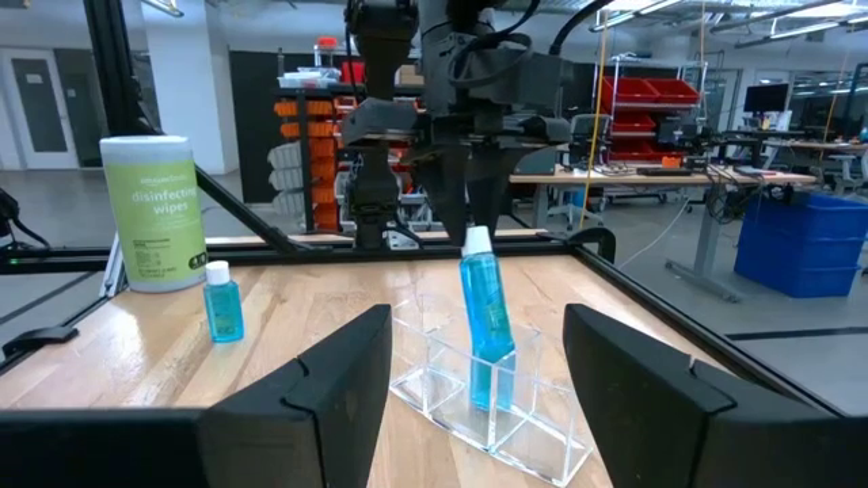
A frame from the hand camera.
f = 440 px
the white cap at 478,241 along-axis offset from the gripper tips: 8 inches
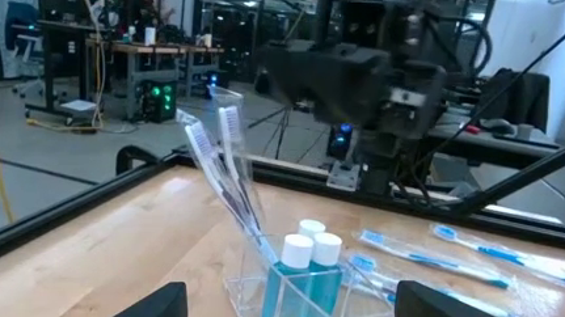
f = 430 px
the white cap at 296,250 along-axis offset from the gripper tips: 8 inches
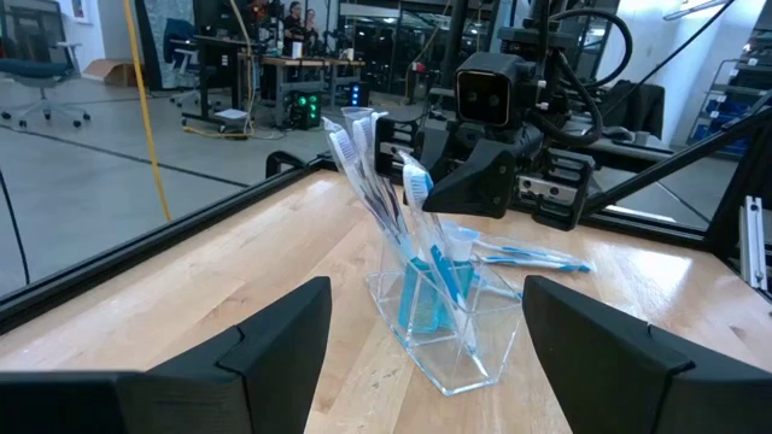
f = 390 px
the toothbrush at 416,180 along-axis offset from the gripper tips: 6 inches
